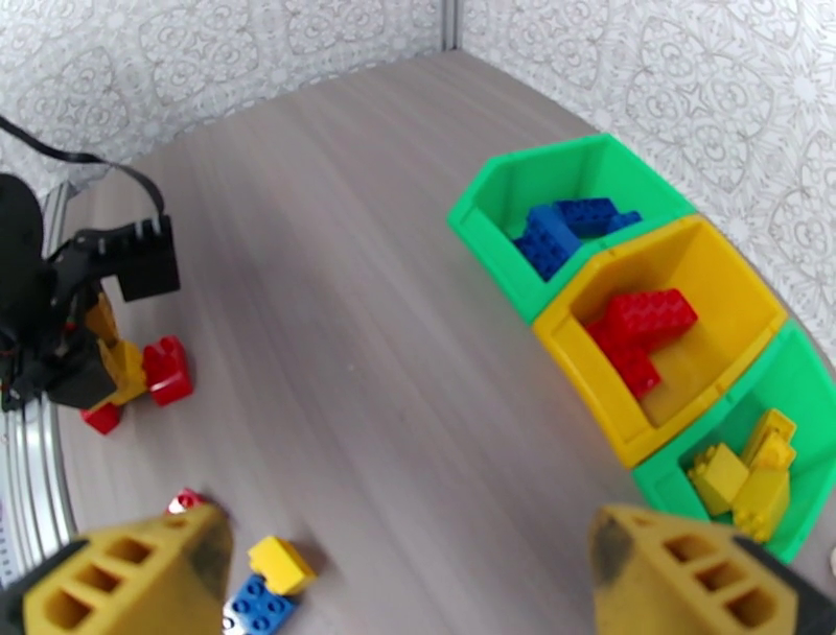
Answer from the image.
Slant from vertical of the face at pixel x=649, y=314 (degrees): 87
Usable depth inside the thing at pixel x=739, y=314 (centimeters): 7.8
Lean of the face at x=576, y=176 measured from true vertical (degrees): 3
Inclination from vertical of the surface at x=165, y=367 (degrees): 88
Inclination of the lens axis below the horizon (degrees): 55
